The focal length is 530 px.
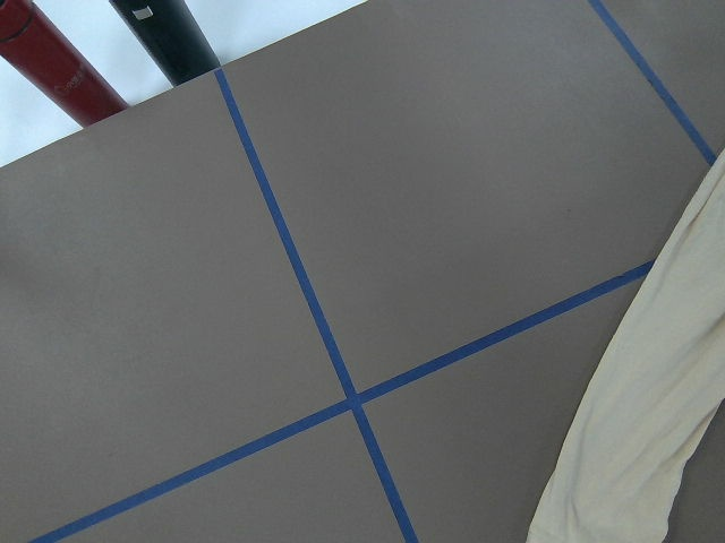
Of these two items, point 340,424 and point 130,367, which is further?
point 130,367

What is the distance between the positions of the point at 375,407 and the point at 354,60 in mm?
370

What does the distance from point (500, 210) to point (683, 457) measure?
260 millimetres

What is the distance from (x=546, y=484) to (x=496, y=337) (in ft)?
0.42

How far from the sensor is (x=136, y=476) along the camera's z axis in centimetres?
48.2

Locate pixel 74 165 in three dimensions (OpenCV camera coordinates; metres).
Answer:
(-0.321, -0.121, 0.585)

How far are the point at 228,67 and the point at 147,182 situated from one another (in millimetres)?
160

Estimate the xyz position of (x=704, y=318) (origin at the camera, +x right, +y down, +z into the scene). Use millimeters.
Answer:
(295, 38, 455)

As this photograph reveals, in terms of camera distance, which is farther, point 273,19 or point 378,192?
point 273,19

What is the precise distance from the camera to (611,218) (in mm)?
494

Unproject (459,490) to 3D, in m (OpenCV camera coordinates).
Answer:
(0.081, 0.183, 0.446)

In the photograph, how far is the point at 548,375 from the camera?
463 mm

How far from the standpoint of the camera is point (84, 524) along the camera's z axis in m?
0.48

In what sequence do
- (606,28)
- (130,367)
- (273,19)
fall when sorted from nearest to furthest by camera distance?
(130,367)
(606,28)
(273,19)

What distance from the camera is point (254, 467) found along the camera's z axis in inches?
18.56

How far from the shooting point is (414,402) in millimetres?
470

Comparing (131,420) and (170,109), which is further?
(170,109)

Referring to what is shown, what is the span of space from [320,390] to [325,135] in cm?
26.4

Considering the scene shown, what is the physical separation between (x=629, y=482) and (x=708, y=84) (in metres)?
0.39

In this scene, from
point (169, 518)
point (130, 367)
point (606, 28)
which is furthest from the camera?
point (606, 28)

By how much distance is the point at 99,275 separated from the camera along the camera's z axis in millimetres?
543

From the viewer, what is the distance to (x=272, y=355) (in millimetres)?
497

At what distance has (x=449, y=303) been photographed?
49.0cm
